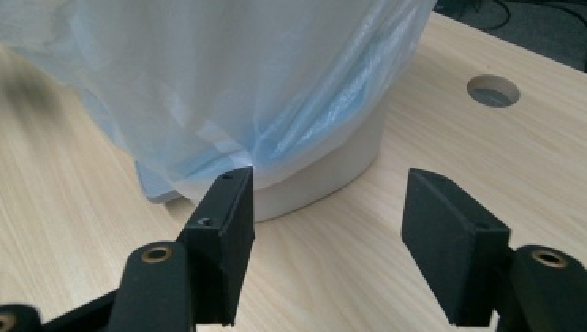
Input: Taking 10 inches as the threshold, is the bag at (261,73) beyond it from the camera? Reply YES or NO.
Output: NO.
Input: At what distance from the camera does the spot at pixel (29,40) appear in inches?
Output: 5.9
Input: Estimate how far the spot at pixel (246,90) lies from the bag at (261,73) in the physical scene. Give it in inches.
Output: 0.5
